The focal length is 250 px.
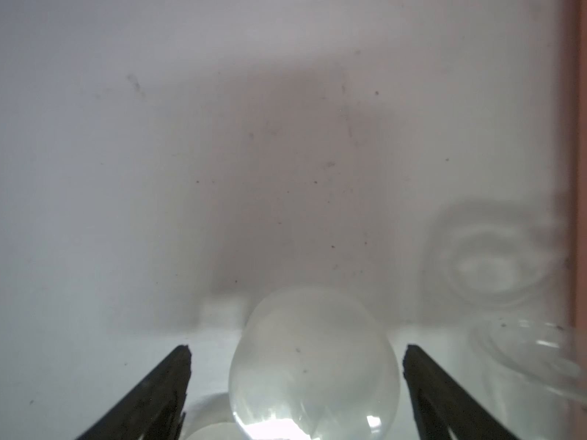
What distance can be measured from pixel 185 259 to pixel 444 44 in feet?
0.464

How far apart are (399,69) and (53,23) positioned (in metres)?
0.149

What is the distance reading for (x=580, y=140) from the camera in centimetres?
10.5

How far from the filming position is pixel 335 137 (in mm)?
107

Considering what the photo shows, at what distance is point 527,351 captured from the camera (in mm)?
111

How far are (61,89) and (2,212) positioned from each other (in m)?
0.056

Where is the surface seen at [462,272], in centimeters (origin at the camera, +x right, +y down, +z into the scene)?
(7.5, 2.2, 10.9)

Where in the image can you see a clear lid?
(313, 362)

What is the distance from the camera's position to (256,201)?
0.108 m

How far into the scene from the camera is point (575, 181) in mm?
107

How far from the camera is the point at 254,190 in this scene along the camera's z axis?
0.108 meters

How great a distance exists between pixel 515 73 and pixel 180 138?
0.147 metres

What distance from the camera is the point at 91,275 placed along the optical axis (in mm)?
110

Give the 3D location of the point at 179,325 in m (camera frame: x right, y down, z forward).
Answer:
(-0.051, 0.044, 0.111)

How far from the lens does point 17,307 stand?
110mm
